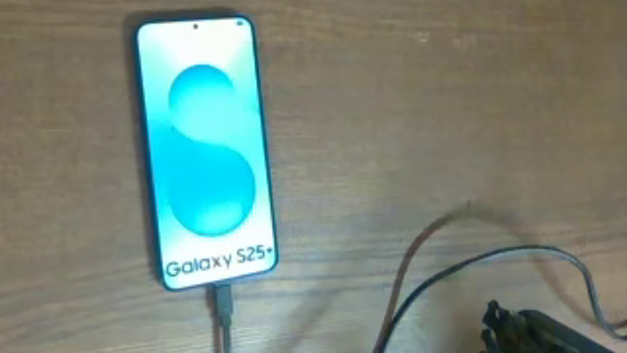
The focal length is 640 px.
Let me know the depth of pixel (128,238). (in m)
About 0.365 metres.
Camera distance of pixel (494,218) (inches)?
About 19.8 inches.
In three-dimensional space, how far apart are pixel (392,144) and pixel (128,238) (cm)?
About 19.3 centimetres.
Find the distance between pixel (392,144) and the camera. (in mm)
About 453 millimetres.
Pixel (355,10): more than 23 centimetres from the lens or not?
Yes.
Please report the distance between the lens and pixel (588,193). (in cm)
About 55.0 centimetres.
